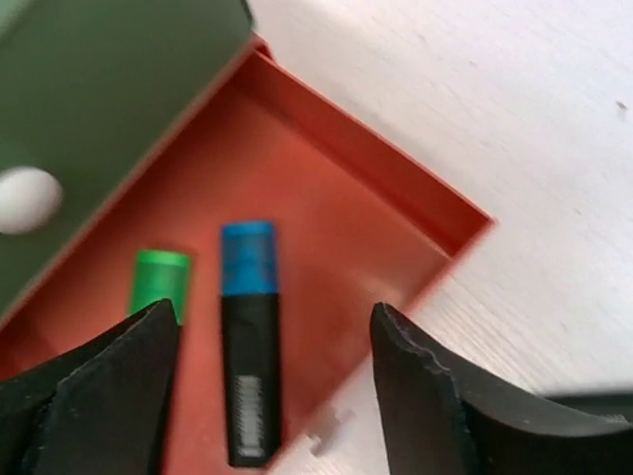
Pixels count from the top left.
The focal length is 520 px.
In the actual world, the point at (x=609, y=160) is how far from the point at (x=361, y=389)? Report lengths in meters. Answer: 0.192 m.
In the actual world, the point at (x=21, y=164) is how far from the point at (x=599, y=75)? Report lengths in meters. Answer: 0.314 m.
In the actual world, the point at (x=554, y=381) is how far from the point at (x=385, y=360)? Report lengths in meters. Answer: 0.186 m.
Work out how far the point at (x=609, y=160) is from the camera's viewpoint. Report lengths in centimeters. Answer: 30.1 cm.
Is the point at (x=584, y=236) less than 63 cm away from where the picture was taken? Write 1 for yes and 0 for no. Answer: 1
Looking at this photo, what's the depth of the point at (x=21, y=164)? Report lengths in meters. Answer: 0.138 m.
